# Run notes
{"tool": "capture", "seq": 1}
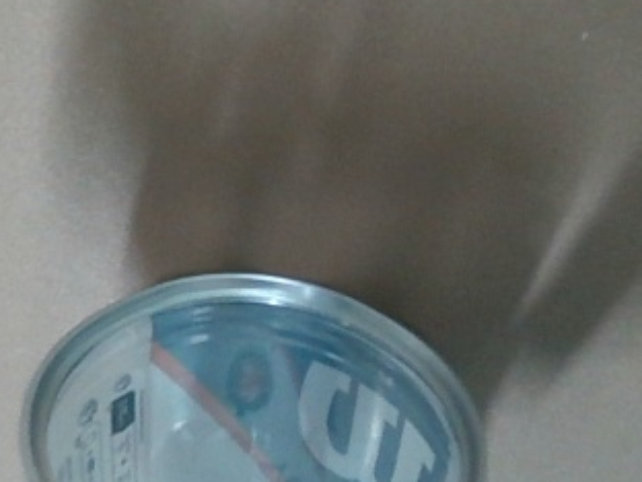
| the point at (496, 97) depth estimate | 13.7 centimeters. |
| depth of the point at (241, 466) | 16.6 centimeters. |
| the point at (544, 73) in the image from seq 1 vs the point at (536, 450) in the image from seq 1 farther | The point at (536, 450) in the image from seq 1. |
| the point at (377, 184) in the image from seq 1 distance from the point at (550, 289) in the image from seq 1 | 4.0 centimeters. |
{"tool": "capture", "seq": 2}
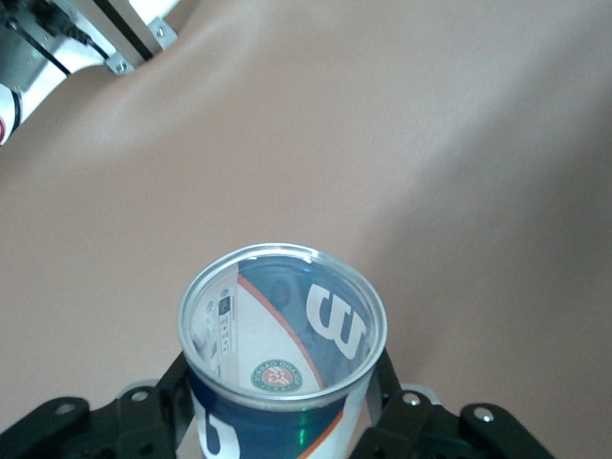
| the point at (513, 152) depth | 36.8 centimeters. |
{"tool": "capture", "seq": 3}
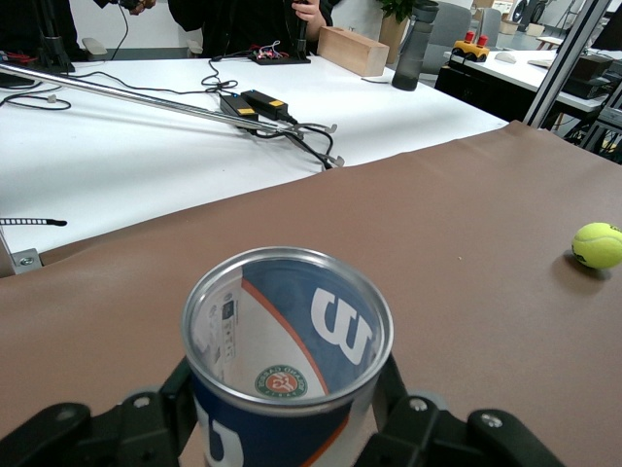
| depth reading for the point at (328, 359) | 17.7 centimeters. |
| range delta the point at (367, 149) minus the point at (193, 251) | 32.1 centimeters. |
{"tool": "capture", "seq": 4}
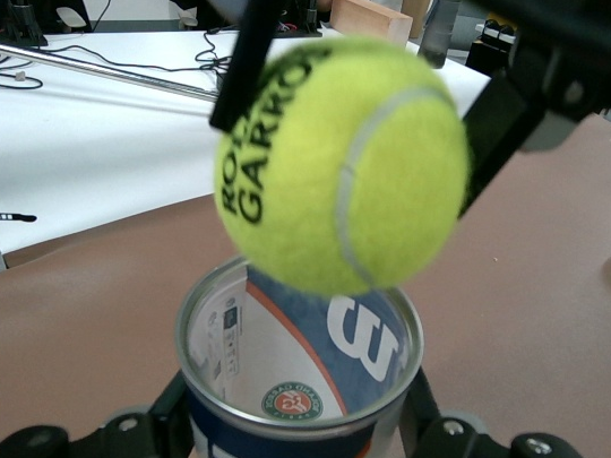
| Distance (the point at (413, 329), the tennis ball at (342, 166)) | 7.3 centimeters. |
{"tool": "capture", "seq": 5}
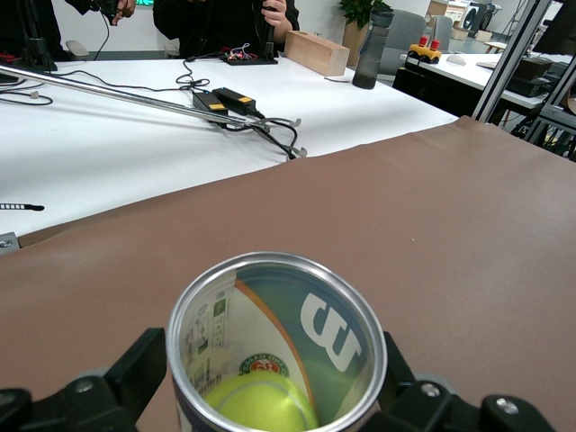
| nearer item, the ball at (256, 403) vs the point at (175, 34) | The ball at (256, 403). |
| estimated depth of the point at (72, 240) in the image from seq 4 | 44.6 centimeters. |
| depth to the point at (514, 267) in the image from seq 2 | 35.5 centimeters. |
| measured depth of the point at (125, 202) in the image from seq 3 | 50.8 centimeters. |
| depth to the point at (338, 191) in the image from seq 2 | 37.8 centimeters. |
